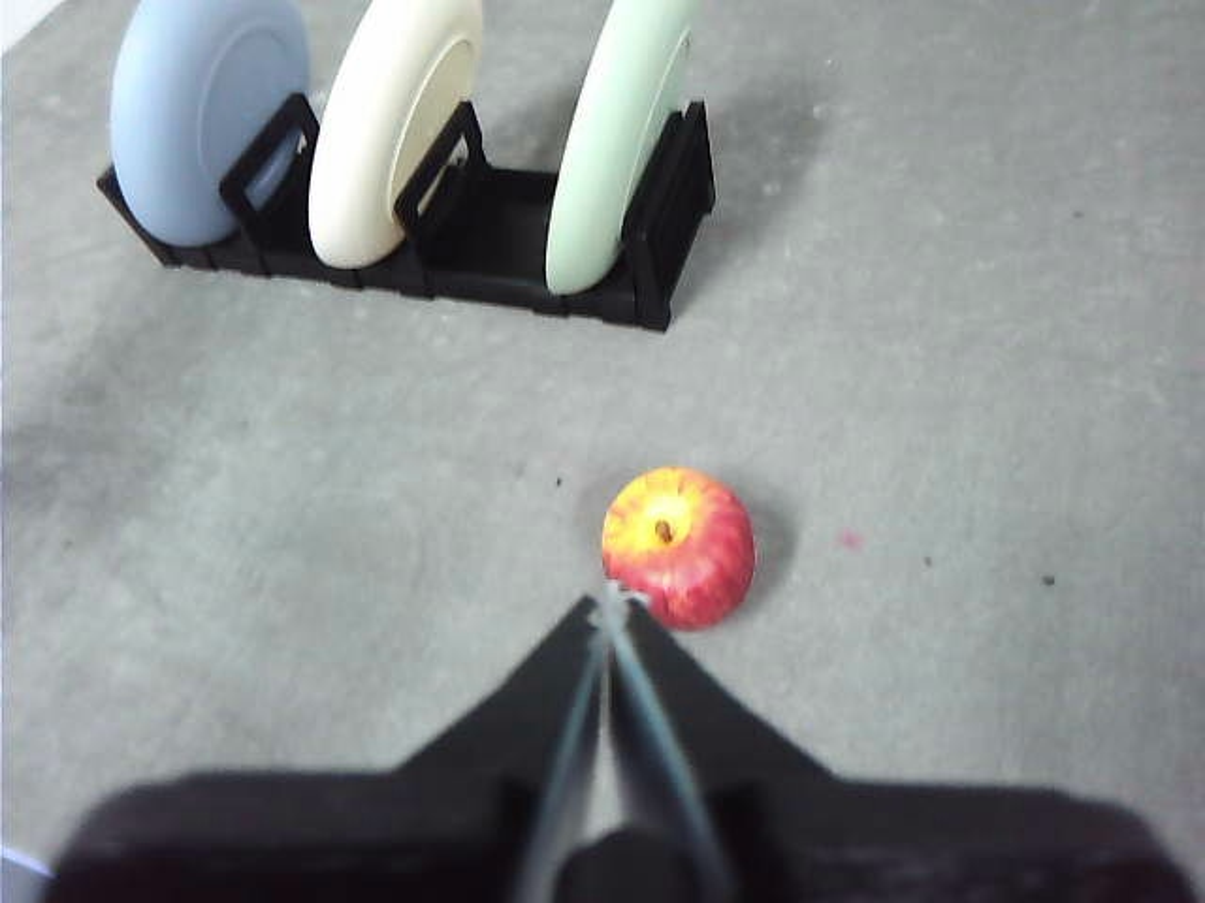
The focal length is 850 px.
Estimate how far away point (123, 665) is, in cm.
45.5
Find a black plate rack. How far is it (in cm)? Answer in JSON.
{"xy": [454, 226], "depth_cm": 58.9}
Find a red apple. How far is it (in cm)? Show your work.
Position in the image: (678, 546)
Endpoints: (622, 492), (744, 597)
Apparent span = sqrt((744 - 622)^2 + (597 - 492)^2) = 161 px
Real span: about 7.3 cm
Depth = focal length * real span / apparent span = 850 * 7.3 / 161 = 38.5 cm
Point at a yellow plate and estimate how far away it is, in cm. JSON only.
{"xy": [392, 128], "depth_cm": 44.8}
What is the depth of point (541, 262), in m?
0.560
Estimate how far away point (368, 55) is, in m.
0.419
